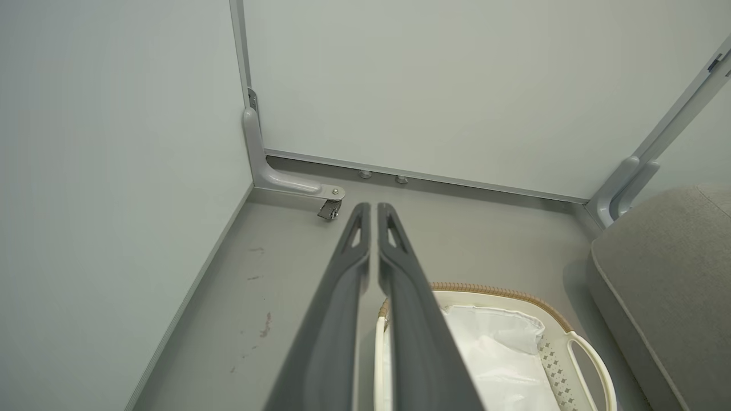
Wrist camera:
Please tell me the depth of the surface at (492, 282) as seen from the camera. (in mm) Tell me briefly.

630 millimetres.

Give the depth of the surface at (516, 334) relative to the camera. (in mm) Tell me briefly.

Approximately 448 millimetres.

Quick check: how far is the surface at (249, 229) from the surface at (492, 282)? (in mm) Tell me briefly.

Approximately 572 millimetres.

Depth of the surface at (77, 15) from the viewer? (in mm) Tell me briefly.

Roughly 196 millimetres.

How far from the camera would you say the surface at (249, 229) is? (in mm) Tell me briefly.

640 millimetres or so.

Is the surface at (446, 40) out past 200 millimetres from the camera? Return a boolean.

True

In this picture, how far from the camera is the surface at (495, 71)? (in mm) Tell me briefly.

Estimated at 583 millimetres.

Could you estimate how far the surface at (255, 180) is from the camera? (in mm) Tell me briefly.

About 623 millimetres from the camera.

